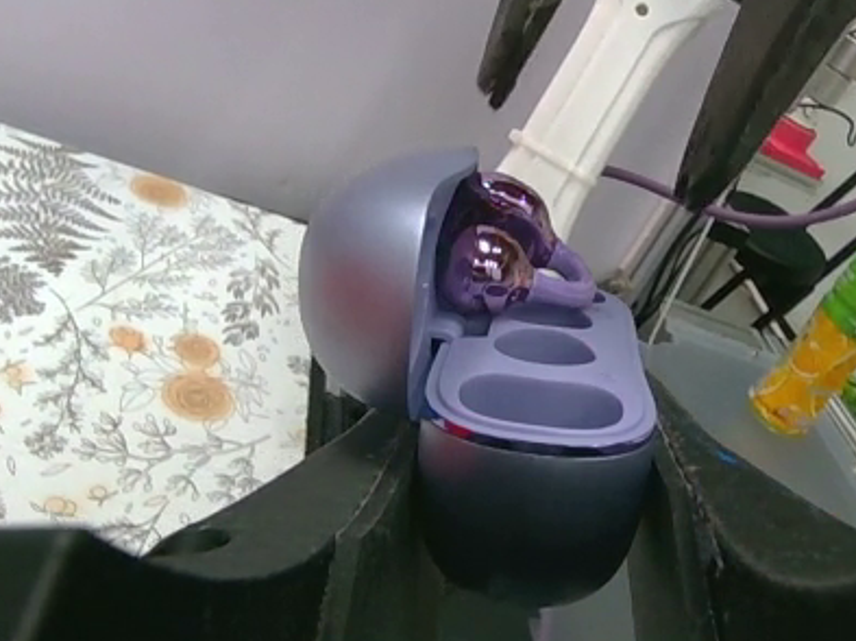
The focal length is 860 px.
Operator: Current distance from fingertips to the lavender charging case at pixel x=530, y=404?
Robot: 5.0 centimeters
